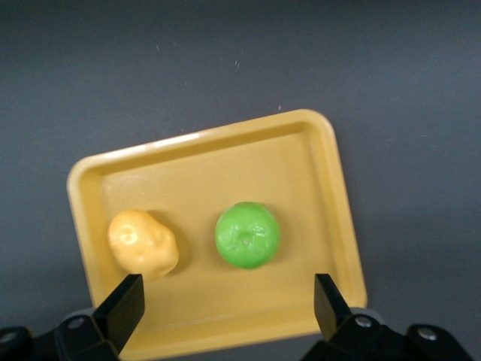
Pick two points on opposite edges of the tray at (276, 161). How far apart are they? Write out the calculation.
True size ≈ 25.5 cm
Edges: (194, 133), (239, 344)
Size in the image = √((239 - 194)² + (344 - 133)²) = 216 px
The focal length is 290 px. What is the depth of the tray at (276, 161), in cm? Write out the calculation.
Depth = focal length · true size / size in the image = 290 · 25.5 / 216 = 34.2 cm
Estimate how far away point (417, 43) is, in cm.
35.3
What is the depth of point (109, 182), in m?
0.371
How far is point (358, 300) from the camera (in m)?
0.336
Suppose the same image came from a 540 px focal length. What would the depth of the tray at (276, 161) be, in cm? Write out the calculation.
Depth = focal length · true size / size in the image = 540 · 25.5 / 216 = 63.8 cm
